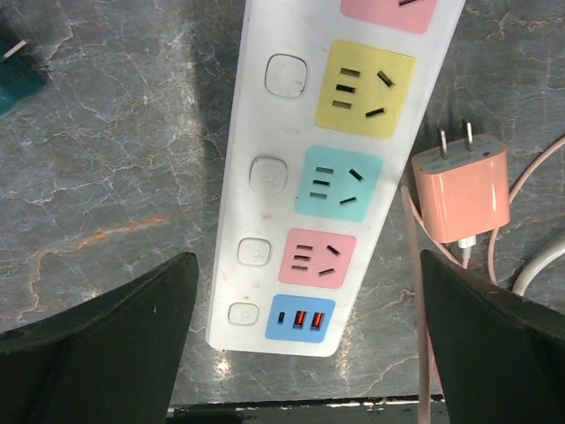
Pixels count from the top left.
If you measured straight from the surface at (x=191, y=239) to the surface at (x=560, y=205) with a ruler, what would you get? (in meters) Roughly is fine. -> 0.22
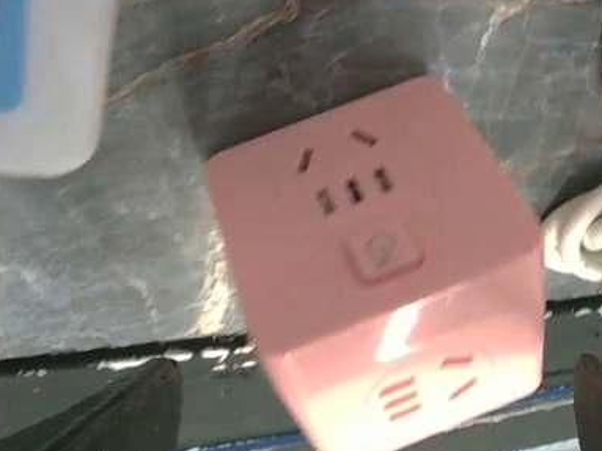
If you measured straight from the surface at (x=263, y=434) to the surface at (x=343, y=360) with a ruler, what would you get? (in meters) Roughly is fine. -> 0.14
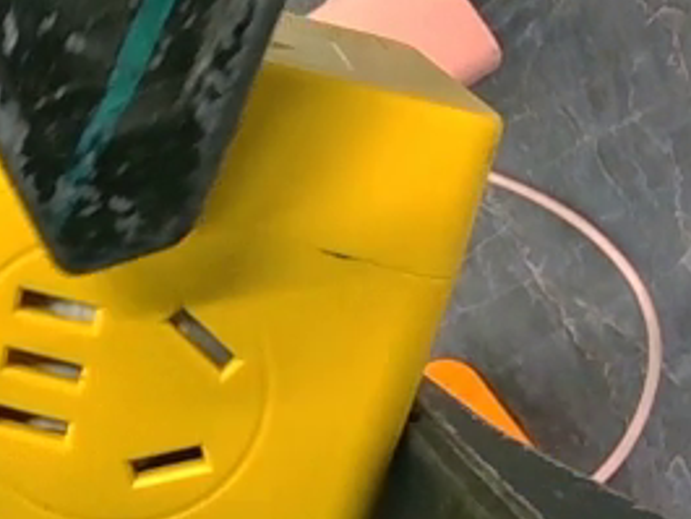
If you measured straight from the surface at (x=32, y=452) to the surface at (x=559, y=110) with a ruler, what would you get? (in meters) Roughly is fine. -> 0.27
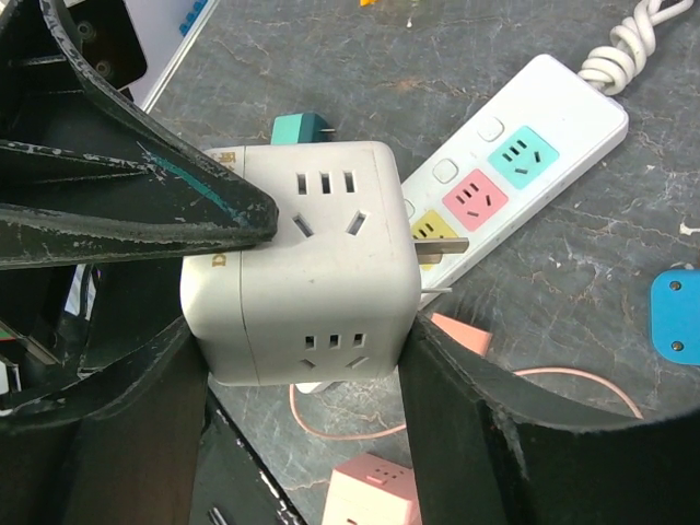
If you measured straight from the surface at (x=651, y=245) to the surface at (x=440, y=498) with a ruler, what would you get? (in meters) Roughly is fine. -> 0.29
